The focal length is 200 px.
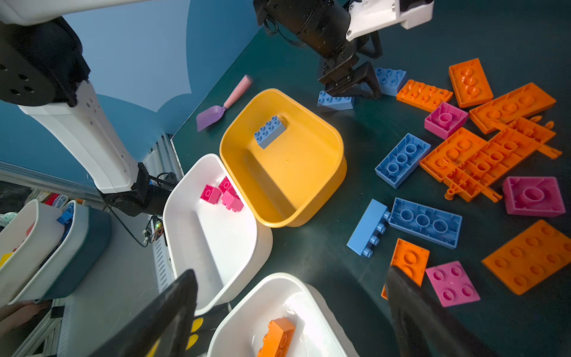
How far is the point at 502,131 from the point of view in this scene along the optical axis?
0.717 ft

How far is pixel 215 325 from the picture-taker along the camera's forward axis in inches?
11.98

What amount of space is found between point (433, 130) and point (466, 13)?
212 mm

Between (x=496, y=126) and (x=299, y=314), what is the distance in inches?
12.44

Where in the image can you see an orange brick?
(409,259)

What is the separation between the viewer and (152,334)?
0.214ft

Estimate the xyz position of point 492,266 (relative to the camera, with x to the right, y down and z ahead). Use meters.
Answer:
(0.198, 0.093, 0.193)

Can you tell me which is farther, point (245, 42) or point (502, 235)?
point (245, 42)

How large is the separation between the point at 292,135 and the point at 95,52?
0.569 m

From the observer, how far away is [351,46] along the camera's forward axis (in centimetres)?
25.8

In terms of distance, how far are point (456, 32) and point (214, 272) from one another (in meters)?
0.545

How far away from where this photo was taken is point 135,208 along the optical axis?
42.4cm

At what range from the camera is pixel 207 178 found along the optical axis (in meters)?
0.439

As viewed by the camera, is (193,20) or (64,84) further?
(193,20)

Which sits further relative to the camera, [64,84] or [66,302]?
[66,302]

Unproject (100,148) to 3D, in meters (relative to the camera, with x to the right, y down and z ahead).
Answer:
(-0.292, -0.022, 0.313)

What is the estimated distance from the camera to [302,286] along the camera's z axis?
0.220 m

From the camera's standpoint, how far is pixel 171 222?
395 mm
